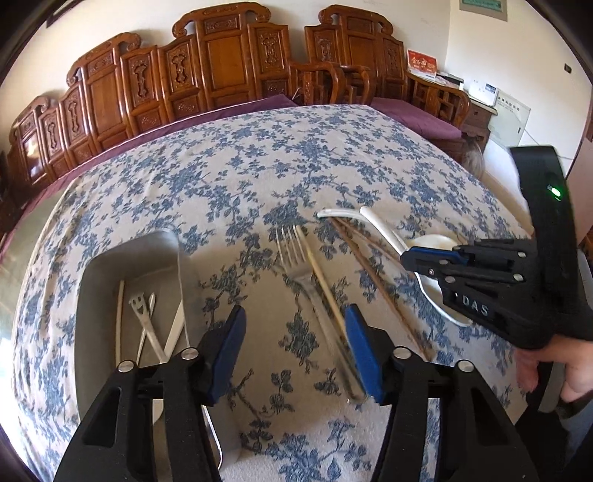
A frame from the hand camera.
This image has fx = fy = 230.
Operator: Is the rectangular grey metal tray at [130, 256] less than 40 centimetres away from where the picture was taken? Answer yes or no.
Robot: yes
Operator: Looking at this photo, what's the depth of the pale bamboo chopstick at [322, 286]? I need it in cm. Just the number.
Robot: 21
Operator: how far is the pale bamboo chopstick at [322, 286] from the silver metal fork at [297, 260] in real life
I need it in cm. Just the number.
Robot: 4
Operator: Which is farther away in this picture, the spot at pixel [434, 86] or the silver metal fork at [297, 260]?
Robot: spot at pixel [434, 86]
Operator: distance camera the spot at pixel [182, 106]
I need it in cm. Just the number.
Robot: 91
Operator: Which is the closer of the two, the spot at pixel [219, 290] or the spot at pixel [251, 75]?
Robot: spot at pixel [219, 290]
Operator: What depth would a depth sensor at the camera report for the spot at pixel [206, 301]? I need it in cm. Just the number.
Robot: 20
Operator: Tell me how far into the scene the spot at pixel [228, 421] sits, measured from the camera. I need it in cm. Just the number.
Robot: 12
